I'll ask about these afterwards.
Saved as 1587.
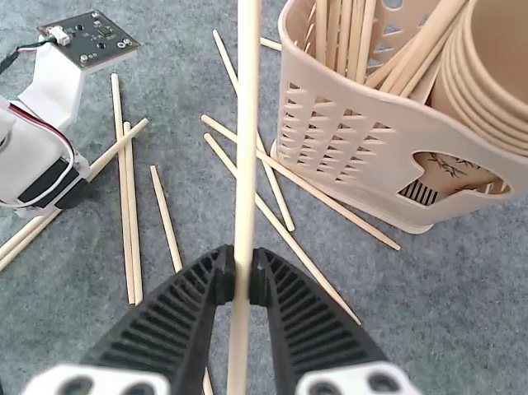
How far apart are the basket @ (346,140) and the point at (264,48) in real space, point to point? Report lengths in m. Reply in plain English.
The Euclidean distance from the basket @ (346,140) to the point at (264,48) measures 0.174 meters.
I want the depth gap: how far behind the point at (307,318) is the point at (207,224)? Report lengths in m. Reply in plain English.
Subtracting the depth of the point at (307,318) from that of the point at (207,224) gives 0.197 meters.
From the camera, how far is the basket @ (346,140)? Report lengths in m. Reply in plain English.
The camera sees the basket @ (346,140) at a depth of 0.208 meters.
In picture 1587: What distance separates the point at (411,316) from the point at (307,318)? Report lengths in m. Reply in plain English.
As the crow flies, the point at (411,316) to the point at (307,318) is 0.215 meters.
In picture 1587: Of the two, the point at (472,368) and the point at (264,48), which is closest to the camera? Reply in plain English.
Between the point at (472,368) and the point at (264,48), the one closer to the camera is the point at (472,368).
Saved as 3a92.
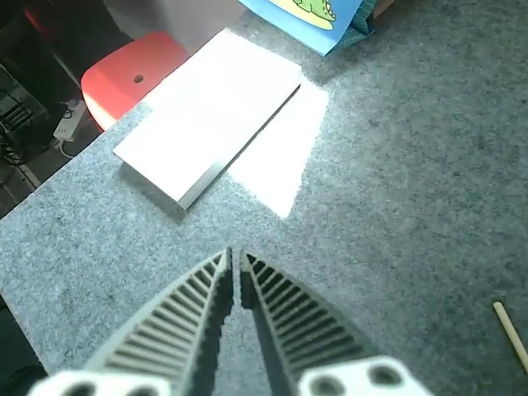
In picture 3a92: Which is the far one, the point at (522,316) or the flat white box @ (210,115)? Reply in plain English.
As for the point at (522,316) and the flat white box @ (210,115), the farther away is the flat white box @ (210,115).
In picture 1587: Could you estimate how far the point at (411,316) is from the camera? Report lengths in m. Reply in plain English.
The point at (411,316) appears at a camera distance of 0.282 meters.
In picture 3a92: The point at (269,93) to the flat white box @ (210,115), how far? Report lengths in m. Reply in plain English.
From the point at (269,93) to the flat white box @ (210,115) it is 0.063 meters.
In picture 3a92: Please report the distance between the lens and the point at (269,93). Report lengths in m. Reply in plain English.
In camera coordinates, the point at (269,93) has a depth of 0.377 meters.
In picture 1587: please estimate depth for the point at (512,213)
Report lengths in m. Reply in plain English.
The photo places the point at (512,213) at a depth of 0.305 meters.
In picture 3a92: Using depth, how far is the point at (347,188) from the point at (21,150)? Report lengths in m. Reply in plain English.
A string stretched from the point at (347,188) to the point at (21,150) would measure 1.389 meters.
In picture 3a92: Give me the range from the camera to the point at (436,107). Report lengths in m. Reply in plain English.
The camera sees the point at (436,107) at a depth of 0.359 meters.
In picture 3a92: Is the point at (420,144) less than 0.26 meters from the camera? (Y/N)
N.
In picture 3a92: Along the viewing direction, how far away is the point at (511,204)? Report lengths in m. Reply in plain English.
The estimated depth of the point at (511,204) from the camera is 0.307 meters.
